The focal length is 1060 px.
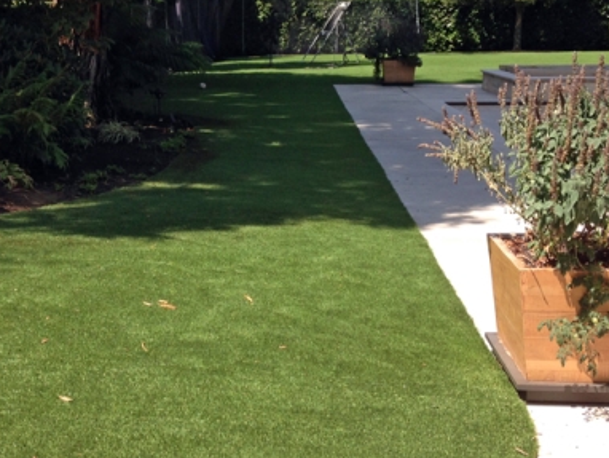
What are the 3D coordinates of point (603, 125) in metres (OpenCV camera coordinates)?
(1.32, -0.46, 4.82)

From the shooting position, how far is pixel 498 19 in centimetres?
3802

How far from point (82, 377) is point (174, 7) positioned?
2433 centimetres

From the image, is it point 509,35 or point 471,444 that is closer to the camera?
point 471,444

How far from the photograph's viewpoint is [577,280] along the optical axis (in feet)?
15.9

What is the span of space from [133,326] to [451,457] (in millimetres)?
1979

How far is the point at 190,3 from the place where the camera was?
1174 inches

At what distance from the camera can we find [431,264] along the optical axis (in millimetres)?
7526

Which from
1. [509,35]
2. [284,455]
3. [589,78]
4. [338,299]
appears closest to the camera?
[284,455]

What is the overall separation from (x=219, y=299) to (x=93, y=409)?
175 centimetres

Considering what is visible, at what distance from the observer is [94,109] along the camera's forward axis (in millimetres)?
13338

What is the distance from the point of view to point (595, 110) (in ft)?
16.3

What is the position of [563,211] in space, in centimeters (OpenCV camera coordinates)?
(109, -8, 461)

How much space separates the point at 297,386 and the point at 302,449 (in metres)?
0.66

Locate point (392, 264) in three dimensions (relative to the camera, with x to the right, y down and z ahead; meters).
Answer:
(0.61, 0.24, 7.43)

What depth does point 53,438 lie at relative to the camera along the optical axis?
426 cm

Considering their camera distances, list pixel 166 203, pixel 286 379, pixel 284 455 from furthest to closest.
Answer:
pixel 166 203 → pixel 286 379 → pixel 284 455

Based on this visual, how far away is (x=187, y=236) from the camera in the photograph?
25.6ft

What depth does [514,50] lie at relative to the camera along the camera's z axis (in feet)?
126

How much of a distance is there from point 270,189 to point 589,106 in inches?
212

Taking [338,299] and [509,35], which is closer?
[338,299]

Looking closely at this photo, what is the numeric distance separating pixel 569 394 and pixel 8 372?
2585 millimetres

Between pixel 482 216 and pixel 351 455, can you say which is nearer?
pixel 351 455
